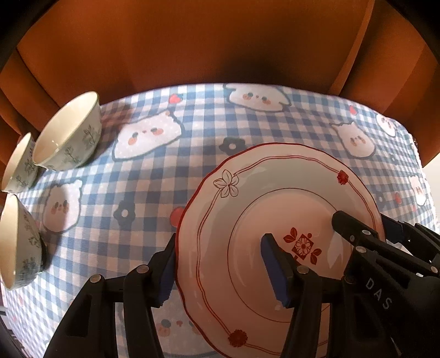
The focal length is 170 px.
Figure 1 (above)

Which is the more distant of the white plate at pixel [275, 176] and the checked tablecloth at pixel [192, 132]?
checked tablecloth
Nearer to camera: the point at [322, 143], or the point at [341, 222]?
point at [341, 222]
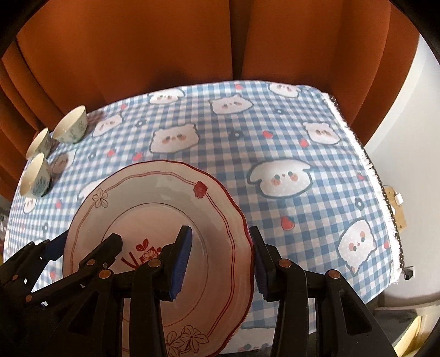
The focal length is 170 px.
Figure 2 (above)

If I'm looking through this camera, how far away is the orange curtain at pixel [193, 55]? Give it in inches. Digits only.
13.3
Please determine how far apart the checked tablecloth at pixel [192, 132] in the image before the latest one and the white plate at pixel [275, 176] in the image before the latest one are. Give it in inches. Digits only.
4.9
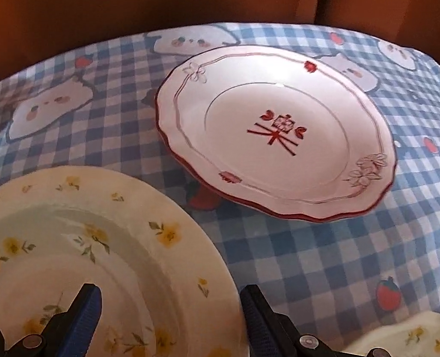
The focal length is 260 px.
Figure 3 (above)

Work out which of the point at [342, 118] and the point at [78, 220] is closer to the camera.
point at [78, 220]
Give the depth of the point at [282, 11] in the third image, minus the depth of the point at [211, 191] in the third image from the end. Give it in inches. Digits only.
7.5
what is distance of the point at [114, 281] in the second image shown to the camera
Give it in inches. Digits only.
2.6
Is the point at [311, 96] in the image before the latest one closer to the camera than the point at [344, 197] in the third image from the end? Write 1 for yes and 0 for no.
0
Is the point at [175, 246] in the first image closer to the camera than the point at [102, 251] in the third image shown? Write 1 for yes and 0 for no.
1
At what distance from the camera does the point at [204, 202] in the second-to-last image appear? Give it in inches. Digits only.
5.0
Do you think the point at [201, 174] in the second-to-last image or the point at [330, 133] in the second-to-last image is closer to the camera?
point at [201, 174] in the second-to-last image
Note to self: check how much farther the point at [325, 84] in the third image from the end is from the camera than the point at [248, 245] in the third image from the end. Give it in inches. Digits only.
4.0
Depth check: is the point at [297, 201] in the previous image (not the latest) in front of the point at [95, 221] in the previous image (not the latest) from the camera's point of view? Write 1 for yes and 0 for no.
0
